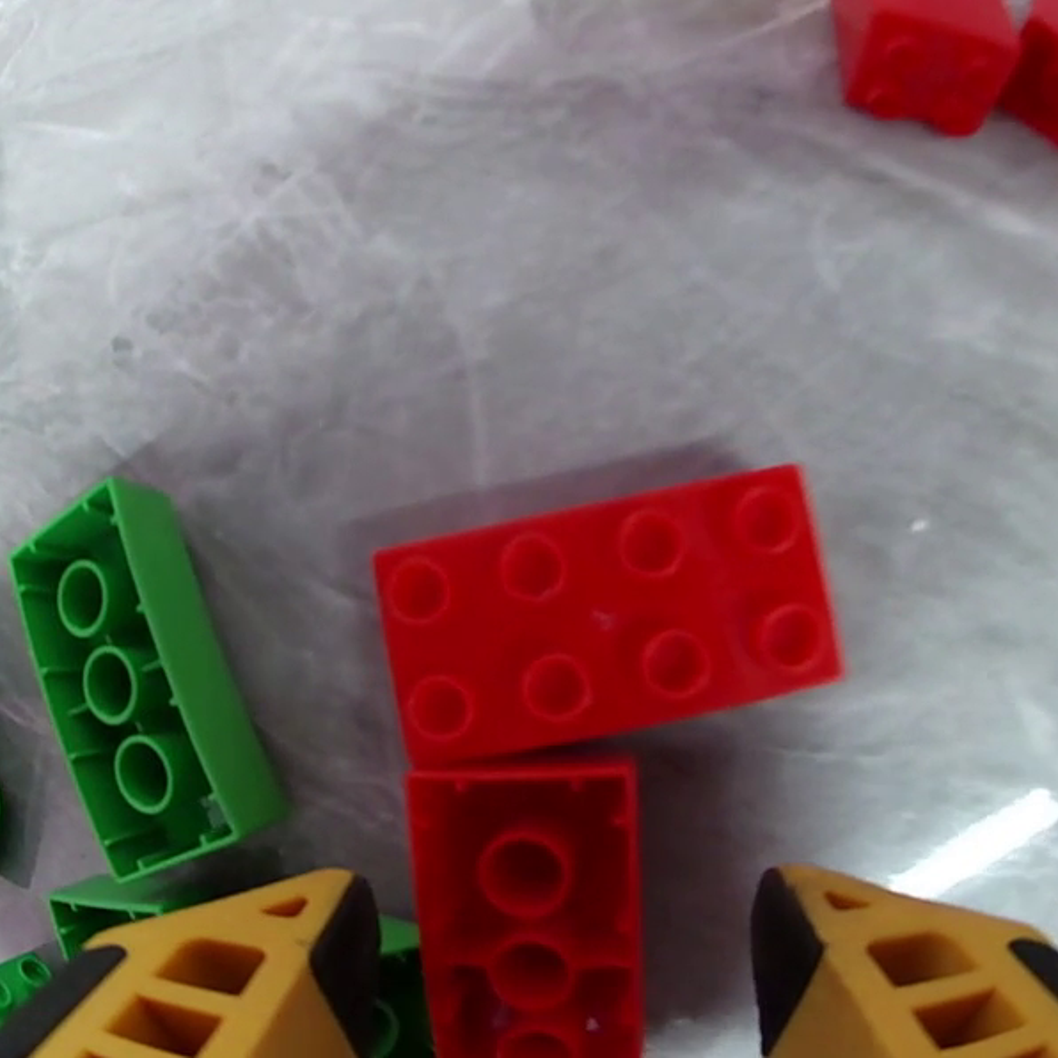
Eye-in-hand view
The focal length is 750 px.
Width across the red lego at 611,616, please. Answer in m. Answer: Best guess: 0.030 m.
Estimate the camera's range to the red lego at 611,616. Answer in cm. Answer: I'd say 10.0 cm.
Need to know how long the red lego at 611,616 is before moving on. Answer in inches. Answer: Somewhere around 2.4 in.
